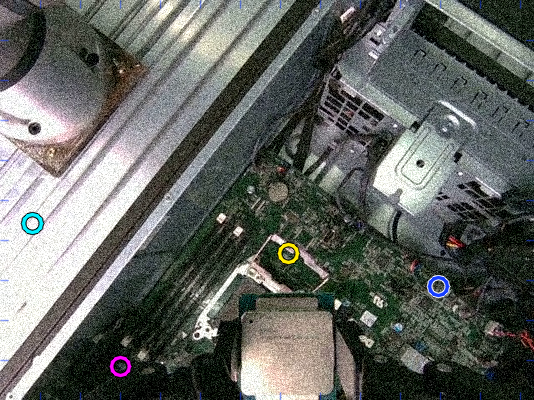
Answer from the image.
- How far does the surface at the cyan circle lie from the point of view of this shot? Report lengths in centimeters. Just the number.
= 36.2
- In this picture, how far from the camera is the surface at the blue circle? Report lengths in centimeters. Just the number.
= 32.1
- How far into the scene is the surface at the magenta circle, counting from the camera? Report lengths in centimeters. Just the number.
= 31.6
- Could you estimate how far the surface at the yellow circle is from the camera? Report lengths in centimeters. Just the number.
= 32.8
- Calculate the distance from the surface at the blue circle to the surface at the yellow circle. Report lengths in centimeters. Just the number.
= 15.0
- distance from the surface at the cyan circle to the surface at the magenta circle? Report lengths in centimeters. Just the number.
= 18.7
